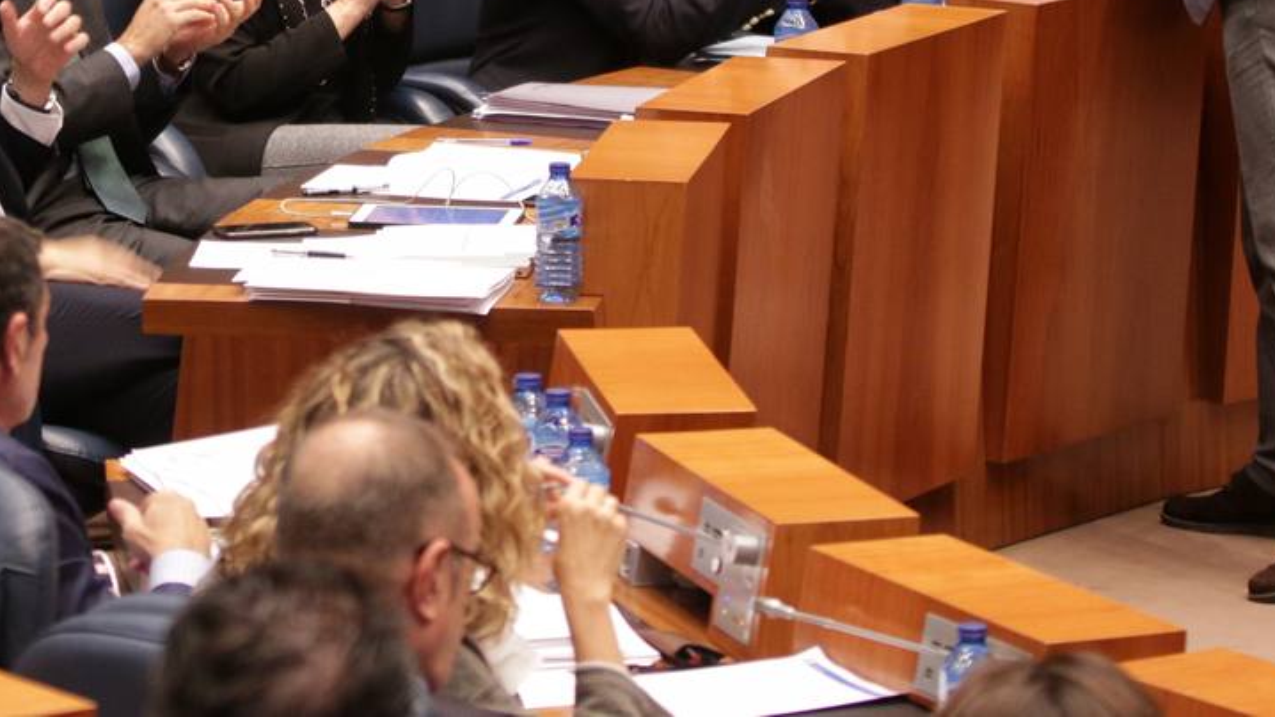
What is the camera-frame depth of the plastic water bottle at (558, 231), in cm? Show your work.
Edge pixels: (559, 160), (557, 303)
Actual size across the line of sight ≈ 15.8 cm
Size in the image = sqrt((559 - 557)^2 + (303 - 160)^2) = 143 px
Focal length ≈ 6920 px
Distance = focal length * actual size / size in the image = 6920 * 15.8 / 143 = 764.6 cm
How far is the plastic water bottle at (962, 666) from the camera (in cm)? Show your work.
Edge pixels: (978, 621), (945, 702)
Actual size across the line of sight ≈ 7.0 cm
Size in the image = sqrt((978 - 945)^2 + (702 - 621)^2) = 87 px
Distance = focal length * actual size / size in the image = 6920 * 7.0 / 87 = 556.8 cm
